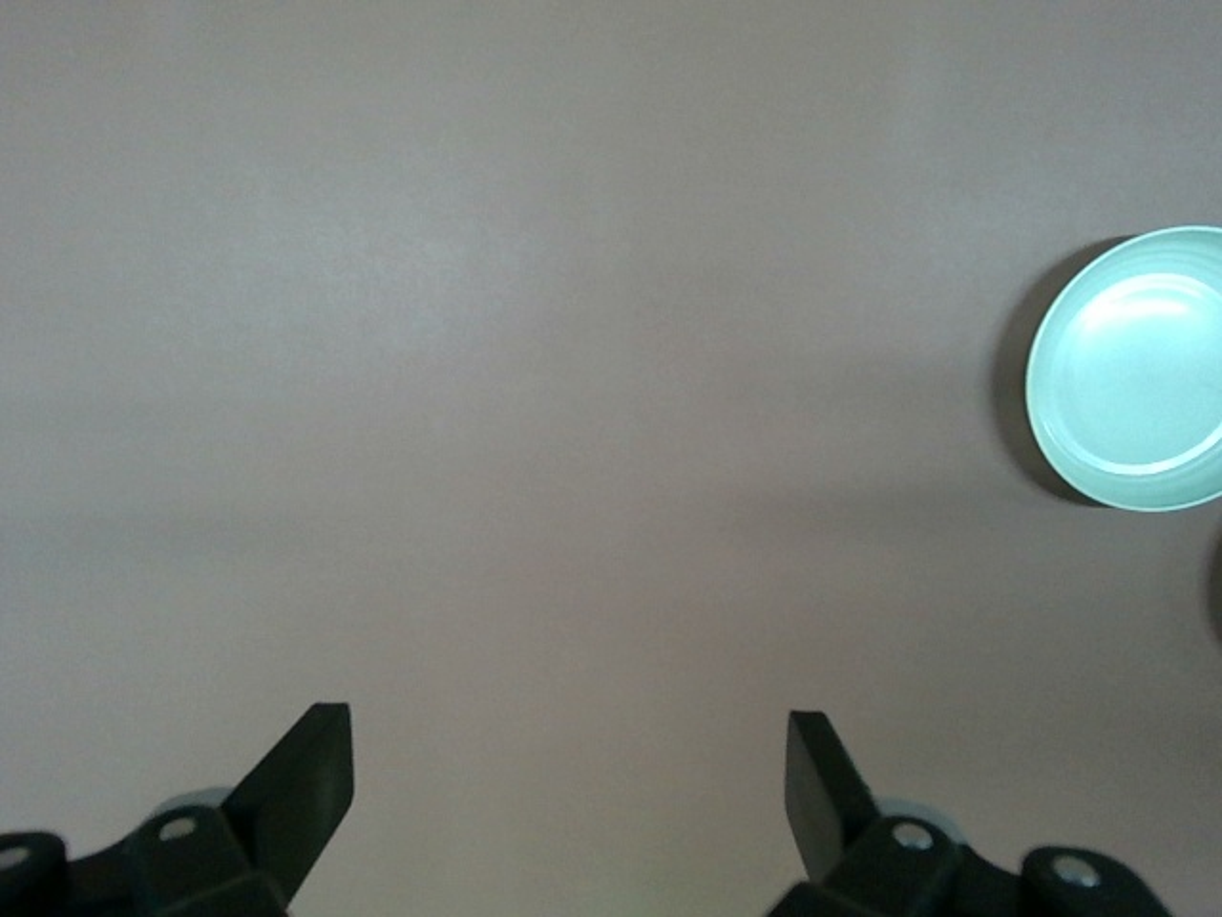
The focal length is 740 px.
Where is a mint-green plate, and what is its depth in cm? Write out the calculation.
Pixel: (1127, 352)
Edge pixels: (1123, 243), (1123, 507)
Size in the image = 507 − 243 = 264 px
Actual size ≈ 18.7 cm
Depth = focal length × actual size / size in the image = 740 × 18.7 / 264 = 52.4 cm
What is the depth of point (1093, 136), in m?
0.51
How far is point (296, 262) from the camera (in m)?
0.54
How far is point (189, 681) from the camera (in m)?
0.61
